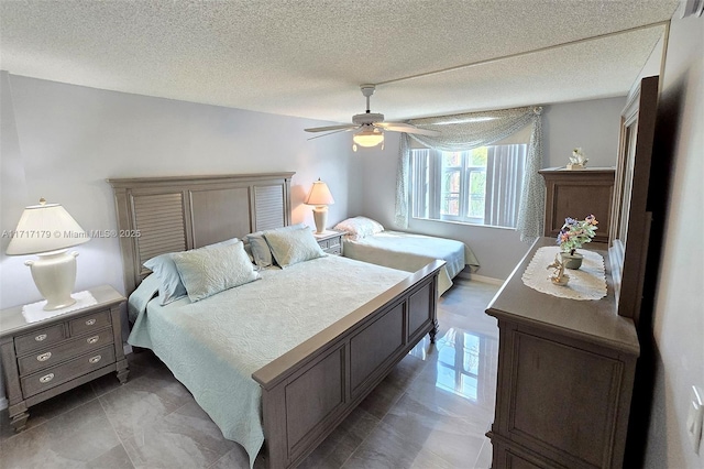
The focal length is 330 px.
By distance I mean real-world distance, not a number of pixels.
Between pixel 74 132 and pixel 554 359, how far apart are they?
3.41 metres

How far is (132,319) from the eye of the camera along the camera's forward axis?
2838 millimetres

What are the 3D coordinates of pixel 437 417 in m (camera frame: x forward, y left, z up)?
(2.25, -0.57, -1.23)

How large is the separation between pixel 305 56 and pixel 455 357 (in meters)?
2.63

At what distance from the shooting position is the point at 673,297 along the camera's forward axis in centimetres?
104

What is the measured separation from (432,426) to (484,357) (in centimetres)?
101

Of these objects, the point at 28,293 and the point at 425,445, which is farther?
the point at 28,293

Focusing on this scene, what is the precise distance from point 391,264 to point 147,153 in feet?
9.52

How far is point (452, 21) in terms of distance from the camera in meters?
1.52

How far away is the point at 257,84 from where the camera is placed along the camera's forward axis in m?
2.58

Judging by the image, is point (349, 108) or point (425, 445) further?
point (349, 108)

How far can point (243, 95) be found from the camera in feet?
9.76

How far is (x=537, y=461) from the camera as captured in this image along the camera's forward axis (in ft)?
4.65

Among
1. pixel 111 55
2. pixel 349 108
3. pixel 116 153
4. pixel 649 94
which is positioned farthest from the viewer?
pixel 349 108

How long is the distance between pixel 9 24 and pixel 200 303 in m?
1.84

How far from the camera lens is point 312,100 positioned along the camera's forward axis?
3266 millimetres

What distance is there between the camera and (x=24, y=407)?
214 centimetres

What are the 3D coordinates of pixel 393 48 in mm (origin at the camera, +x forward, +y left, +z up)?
(1846, -228, 1023)

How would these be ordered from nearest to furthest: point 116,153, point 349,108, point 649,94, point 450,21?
point 649,94 < point 450,21 < point 116,153 < point 349,108

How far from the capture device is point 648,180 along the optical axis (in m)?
1.27

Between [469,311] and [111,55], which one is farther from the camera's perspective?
[469,311]

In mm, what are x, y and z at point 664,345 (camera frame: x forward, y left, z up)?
(1092, -1022, -361)

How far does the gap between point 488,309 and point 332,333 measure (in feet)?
3.03
